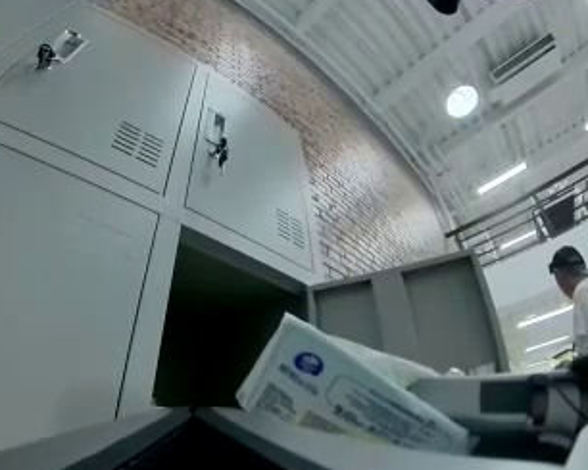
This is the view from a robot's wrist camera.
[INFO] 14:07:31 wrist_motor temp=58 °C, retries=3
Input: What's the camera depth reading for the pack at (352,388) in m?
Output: 0.17 metres
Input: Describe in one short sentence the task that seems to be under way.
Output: A gripper seems to be moving a white packet into or out of an open locker.
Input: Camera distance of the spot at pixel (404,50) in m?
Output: 4.15 metres
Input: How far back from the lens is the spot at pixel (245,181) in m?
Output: 0.49 metres
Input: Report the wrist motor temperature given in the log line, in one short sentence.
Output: The wrist motor temperature is 58 °C.
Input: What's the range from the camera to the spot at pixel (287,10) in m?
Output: 3.47 metres
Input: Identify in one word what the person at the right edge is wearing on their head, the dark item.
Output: Cap
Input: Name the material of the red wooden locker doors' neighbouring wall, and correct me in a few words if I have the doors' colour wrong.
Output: Brick; the doors are grey, not red.
